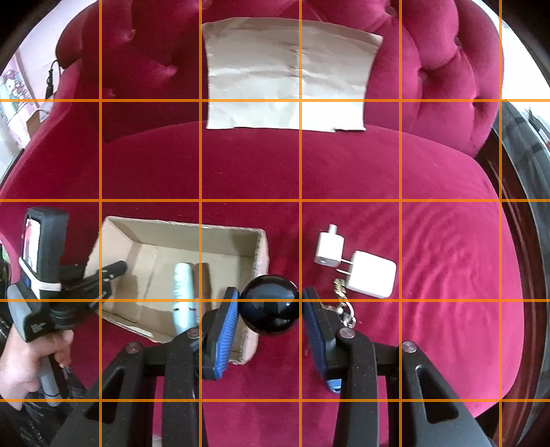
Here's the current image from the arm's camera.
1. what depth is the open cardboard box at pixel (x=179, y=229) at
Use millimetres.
205 millimeters
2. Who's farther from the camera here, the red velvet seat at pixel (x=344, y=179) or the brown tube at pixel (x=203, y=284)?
the red velvet seat
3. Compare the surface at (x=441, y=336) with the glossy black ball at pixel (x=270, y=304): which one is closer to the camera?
the glossy black ball at pixel (x=270, y=304)
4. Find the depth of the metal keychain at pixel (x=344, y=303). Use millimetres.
216 millimeters
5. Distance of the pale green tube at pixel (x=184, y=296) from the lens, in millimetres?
206 millimeters
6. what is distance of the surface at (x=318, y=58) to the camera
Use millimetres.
268 millimeters
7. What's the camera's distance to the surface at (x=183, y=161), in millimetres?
330 millimeters
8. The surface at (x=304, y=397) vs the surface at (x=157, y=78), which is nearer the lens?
the surface at (x=304, y=397)
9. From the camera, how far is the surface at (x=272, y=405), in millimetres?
176 millimeters
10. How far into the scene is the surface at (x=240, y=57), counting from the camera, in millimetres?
277 millimeters
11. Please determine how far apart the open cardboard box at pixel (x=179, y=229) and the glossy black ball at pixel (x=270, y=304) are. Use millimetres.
146 millimeters
